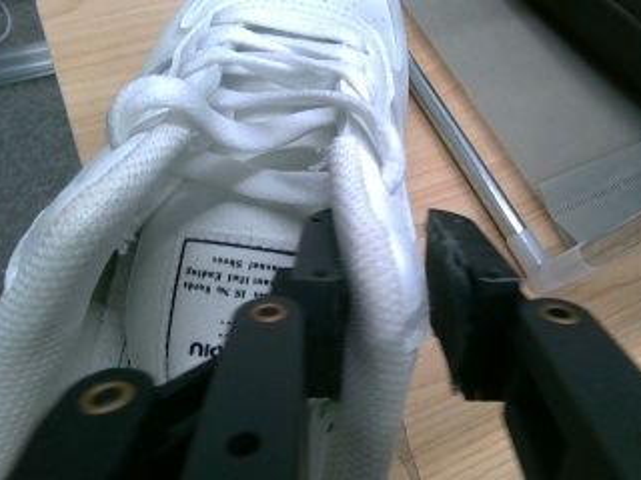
Looking at the surface at (491, 171) and the surface at (469, 405), what sits nearer the lens is the surface at (469, 405).
The camera depth at the surface at (15, 53) is 1084 mm.
How much farther the surface at (471, 85) is than the surface at (173, 119) from the camera: 119 mm.
Depth-wise, of the surface at (451, 417) and the surface at (295, 163), the nearer is the surface at (295, 163).
The surface at (491, 171) and the surface at (173, 119) sit about 153 mm from each other.
